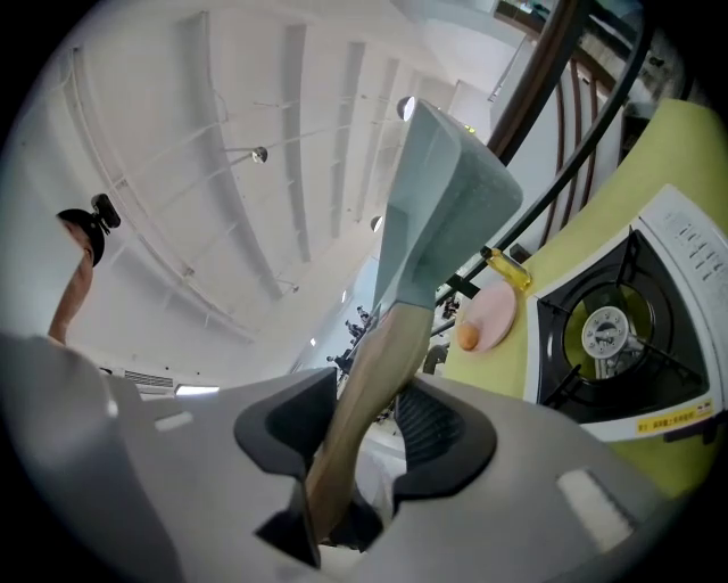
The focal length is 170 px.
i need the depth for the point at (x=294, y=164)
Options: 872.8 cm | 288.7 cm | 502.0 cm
288.7 cm
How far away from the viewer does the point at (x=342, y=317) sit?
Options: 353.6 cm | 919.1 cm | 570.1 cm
570.1 cm
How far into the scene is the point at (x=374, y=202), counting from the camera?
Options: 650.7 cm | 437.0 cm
650.7 cm
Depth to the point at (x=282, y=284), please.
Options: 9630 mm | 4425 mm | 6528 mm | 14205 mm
4425 mm
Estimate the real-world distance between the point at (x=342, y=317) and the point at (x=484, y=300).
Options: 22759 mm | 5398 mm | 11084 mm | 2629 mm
5398 mm
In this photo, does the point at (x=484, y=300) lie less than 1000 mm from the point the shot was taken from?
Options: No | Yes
Yes
